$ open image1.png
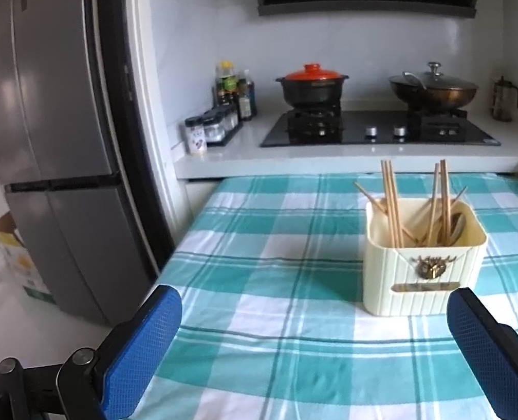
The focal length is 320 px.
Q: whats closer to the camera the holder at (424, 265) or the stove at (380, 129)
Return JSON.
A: {"answer": "holder"}
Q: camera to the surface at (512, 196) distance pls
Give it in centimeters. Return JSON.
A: {"answer_cm": 60.2}
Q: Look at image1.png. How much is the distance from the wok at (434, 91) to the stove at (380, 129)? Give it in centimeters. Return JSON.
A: {"answer_cm": 22.5}
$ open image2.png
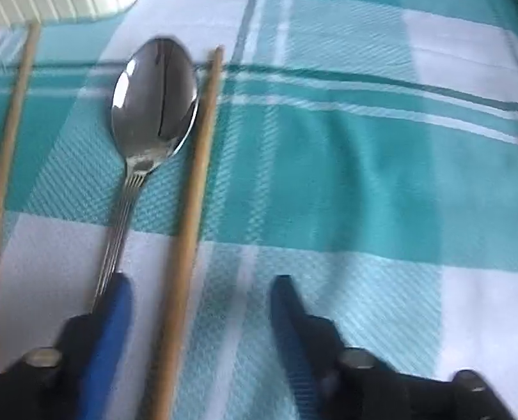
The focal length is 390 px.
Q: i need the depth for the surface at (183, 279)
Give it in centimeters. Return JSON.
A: {"answer_cm": 13.8}
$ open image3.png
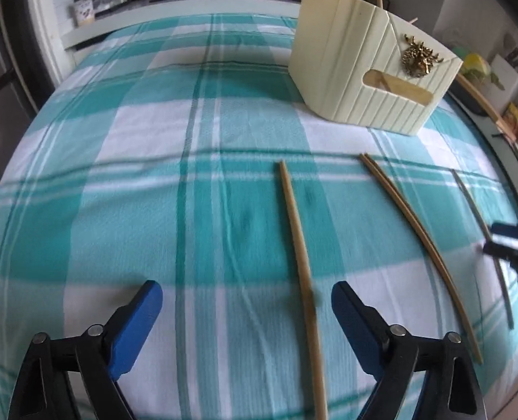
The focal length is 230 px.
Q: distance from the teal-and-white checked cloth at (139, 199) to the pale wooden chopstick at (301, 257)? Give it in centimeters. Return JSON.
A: {"answer_cm": 11.0}
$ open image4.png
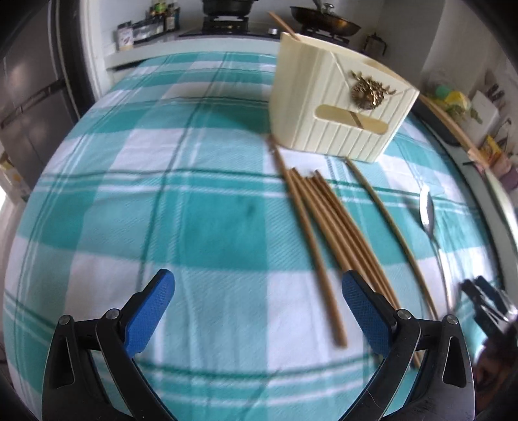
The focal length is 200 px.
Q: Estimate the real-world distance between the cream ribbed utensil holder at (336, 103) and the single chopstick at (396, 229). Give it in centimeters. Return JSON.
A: {"answer_cm": 14.8}
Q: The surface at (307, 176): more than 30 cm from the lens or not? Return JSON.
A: {"answer": false}
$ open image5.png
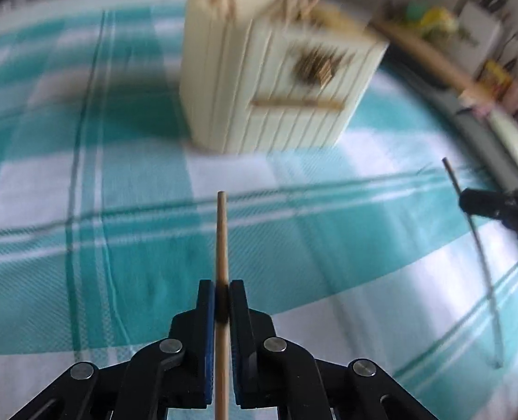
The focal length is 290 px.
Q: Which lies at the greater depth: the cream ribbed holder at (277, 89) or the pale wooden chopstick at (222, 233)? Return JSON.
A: {"answer": "cream ribbed holder"}
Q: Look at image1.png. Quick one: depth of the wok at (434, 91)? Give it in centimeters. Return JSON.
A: {"answer_cm": 80.8}
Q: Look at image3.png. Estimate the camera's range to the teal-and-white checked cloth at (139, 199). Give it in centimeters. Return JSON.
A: {"answer_cm": 13.5}
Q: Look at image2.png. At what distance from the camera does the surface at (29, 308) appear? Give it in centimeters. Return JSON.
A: {"answer_cm": 13.2}
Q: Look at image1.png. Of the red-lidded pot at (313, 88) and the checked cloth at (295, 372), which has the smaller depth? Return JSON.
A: {"answer": "checked cloth"}
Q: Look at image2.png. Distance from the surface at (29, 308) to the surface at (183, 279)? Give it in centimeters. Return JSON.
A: {"answer_cm": 6.3}
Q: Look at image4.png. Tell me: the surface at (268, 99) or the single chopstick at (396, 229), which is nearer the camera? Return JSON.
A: {"answer": "single chopstick at (396, 229)"}
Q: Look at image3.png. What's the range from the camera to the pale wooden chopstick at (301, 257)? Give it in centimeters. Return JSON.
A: {"answer_cm": 12.7}
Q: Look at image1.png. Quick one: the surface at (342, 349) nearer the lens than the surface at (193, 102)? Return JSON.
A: {"answer": true}
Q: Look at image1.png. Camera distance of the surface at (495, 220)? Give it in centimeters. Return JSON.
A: {"answer_cm": 54.2}
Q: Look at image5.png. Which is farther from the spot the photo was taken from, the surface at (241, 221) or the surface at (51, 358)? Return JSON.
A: {"answer": "surface at (241, 221)"}
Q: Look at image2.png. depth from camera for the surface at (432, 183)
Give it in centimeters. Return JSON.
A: {"answer_cm": 15.9}
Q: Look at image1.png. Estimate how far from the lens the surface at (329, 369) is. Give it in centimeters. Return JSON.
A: {"answer_cm": 35.5}
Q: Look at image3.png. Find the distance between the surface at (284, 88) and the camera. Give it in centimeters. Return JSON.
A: {"answer_cm": 22.4}
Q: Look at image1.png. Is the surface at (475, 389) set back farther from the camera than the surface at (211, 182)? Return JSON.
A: {"answer": false}
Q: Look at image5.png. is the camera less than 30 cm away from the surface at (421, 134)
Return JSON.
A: {"answer": false}
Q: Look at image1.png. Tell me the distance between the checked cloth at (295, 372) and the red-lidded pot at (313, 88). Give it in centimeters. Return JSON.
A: {"answer_cm": 85.5}
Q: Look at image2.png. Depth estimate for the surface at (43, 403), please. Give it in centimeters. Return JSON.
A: {"answer_cm": 6.1}
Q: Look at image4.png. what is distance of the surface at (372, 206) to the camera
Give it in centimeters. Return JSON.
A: {"answer_cm": 19.7}
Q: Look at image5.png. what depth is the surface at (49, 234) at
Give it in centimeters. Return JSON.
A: {"answer_cm": 16.9}
